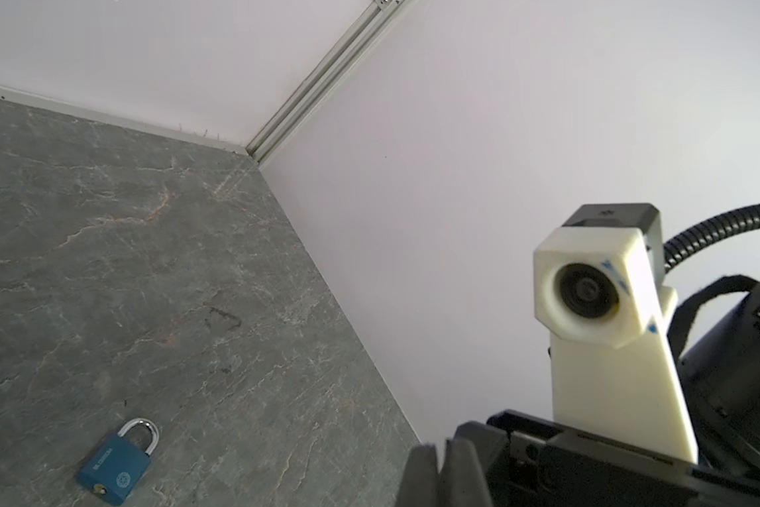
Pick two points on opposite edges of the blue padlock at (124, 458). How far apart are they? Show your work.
Physical size ≈ 3.6 cm
Edges: (104, 445), (144, 472)
Size in pixels = √((144 − 104)² + (472 − 445)²) = 48 px
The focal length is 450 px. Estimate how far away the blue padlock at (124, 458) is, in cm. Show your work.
Distance from the camera = focal length × physical size ÷ size in pixels = 450 × 3.6 ÷ 48 = 33.8 cm
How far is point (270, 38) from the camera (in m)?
0.70
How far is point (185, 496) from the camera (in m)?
0.38
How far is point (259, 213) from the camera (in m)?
0.73
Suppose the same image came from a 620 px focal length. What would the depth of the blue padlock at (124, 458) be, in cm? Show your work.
Distance from the camera = focal length × physical size ÷ size in pixels = 620 × 3.6 ÷ 48 = 46.5 cm
